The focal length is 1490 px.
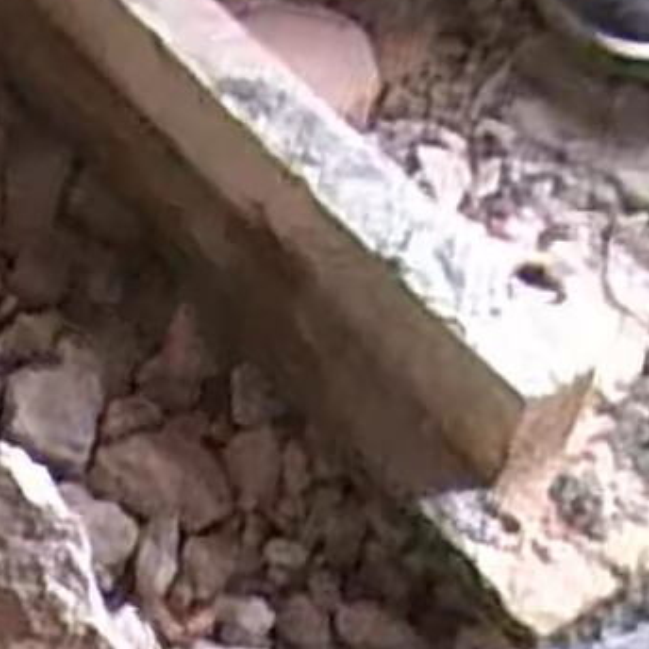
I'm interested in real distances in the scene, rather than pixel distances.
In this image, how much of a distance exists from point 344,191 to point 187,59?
3.94 inches

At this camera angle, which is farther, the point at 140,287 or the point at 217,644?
the point at 140,287

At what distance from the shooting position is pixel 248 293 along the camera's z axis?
60.9 cm

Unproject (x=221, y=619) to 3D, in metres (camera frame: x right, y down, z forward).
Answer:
(-0.039, 0.112, 0.564)

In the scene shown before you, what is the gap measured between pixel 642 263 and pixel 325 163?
0.539 feet

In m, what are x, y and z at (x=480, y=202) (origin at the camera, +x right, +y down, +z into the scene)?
(0.070, -0.055, 0.682)

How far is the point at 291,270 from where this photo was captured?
0.591 meters

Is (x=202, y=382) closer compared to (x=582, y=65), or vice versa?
(x=202, y=382)

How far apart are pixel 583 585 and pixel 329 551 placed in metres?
0.099

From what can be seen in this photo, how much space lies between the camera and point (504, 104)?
71.1 centimetres

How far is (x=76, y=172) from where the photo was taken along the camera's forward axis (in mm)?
666

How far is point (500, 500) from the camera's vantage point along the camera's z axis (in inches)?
21.43

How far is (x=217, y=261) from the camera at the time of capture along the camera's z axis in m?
0.620

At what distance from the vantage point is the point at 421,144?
711 mm

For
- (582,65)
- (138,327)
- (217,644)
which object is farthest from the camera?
(582,65)

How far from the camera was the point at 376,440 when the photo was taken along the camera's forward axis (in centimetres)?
57.3

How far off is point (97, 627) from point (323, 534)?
0.335ft

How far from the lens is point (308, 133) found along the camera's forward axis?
1.920 feet

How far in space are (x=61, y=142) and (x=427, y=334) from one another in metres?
0.223

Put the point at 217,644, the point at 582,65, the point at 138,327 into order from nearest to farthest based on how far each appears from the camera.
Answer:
1. the point at 217,644
2. the point at 138,327
3. the point at 582,65

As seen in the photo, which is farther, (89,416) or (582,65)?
(582,65)

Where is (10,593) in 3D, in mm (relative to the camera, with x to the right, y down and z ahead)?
(-110, 95, 515)

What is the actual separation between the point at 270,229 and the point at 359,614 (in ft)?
0.511
